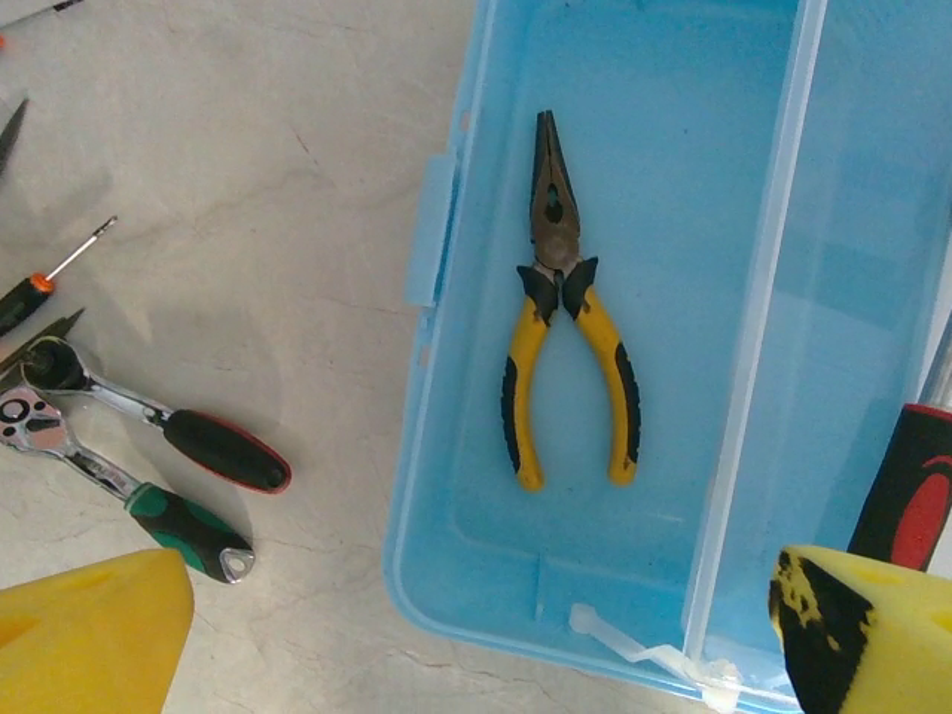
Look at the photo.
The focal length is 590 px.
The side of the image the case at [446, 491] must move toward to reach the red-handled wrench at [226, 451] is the left.
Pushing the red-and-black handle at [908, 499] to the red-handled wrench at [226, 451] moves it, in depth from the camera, farther
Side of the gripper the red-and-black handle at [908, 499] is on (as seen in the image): right
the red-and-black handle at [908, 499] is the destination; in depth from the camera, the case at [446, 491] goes closer
